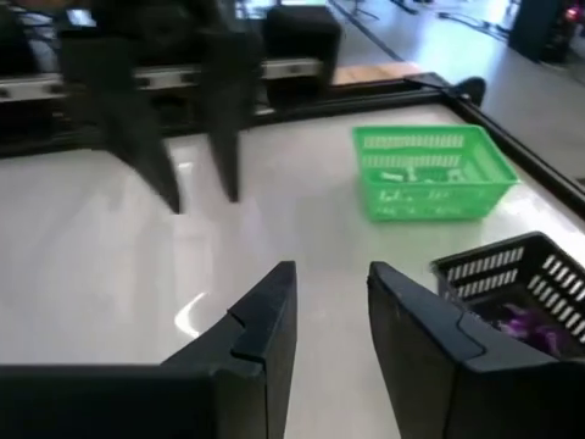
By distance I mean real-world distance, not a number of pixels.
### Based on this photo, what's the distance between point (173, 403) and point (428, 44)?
3733 millimeters

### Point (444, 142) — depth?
455 millimeters

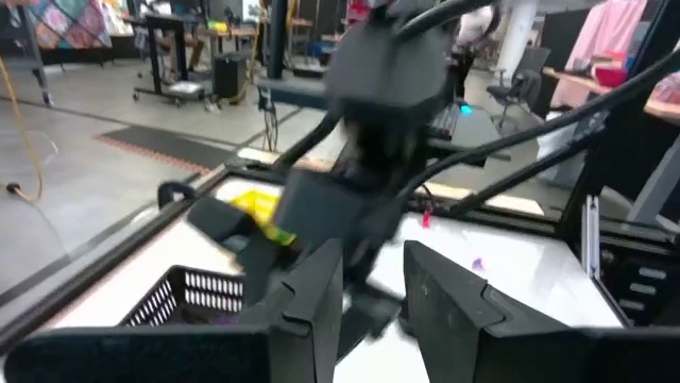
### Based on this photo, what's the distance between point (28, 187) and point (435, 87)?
2909 millimeters

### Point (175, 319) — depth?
406 millimeters

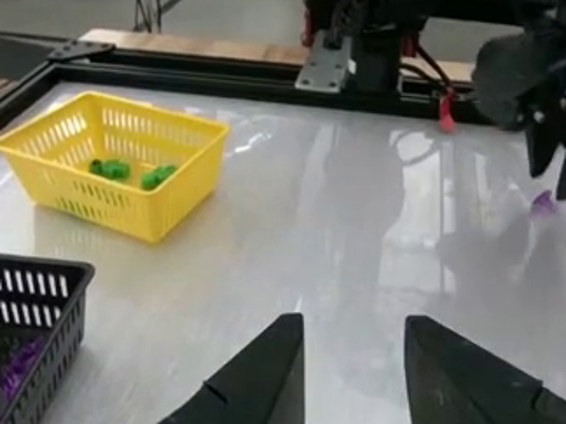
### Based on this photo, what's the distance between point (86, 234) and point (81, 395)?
153 millimeters

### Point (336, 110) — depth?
623 millimeters

